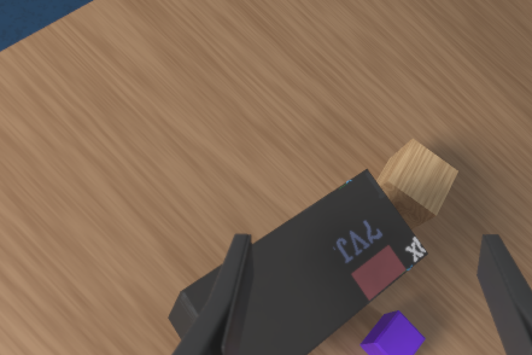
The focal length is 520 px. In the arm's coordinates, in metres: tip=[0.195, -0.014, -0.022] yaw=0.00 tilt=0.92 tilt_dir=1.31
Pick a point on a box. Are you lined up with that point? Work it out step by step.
Box: pixel (310, 280)
Spot straight below the gripper: (327, 276)
Gap right in the picture ≈ -0.006 m
Gap up in the picture ≈ -0.002 m
Picture right, in the arm's axes = (cos(yaw), sin(yaw)) = (cos(0.00), sin(0.00)) = (1.000, 0.000)
Picture up, in the arm's axes = (-sin(yaw), cos(yaw)) = (0.000, 1.000)
Move = gap right × picture right + gap up × picture up = -0.006 × (1.000, 0.000) + (-0.002) × (0.000, 1.000) = (-0.006, -0.002) m
New position = tip + move = (0.195, -0.014) + (-0.006, -0.002) = (0.189, -0.016) m
Distance to move = √((-0.006)² + (-0.002)²) = 0.006 m
Lined up (within 0.02 m)? 0.006 < 0.02, so yes
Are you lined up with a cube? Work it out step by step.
Cube: pixel (416, 182)
Spot straight below the gripper: (327, 276)
Gap right in the picture ≈ 0.067 m
Gap up in the picture ≈ 0.061 m
Picture right, in the arm's axes = (cos(yaw), sin(yaw)) = (cos(0.00), sin(0.00)) = (1.000, 0.000)
Picture up, in the arm's axes = (-sin(yaw), cos(yaw)) = (0.000, 1.000)
Move = gap right × picture right + gap up × picture up = 0.067 × (1.000, 0.000) + 0.061 × (0.000, 1.000) = (0.067, 0.061) m
New position = tip + move = (0.195, -0.014) + (0.067, 0.061) = (0.262, 0.047) m
Distance to move = √(0.067² + 0.061²) = 0.091 m
Lined up (within 0.02 m)? 0.091 ≥ 0.02, so no
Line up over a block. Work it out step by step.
Block: pixel (392, 342)
Spot straight below the gripper: (327, 276)
Gap right in the picture ≈ 0.054 m
Gap up in the picture ≈ -0.017 m
Picture right, in the arm's axes = (cos(yaw), sin(yaw)) = (cos(0.00), sin(0.00)) = (1.000, 0.000)
Picture up, in the arm's axes = (-sin(yaw), cos(yaw)) = (0.000, 1.000)
Move = gap right × picture right + gap up × picture up = 0.054 × (1.000, 0.000) + (-0.017) × (0.000, 1.000) = (0.054, -0.017) m
New position = tip + move = (0.195, -0.014) + (0.054, -0.017) = (0.249, -0.031) m
Distance to move = √(0.054² + (-0.017)²) = 0.057 m
Lined up before the move (within 0.02 m)? 0.057 ≥ 0.02, so no
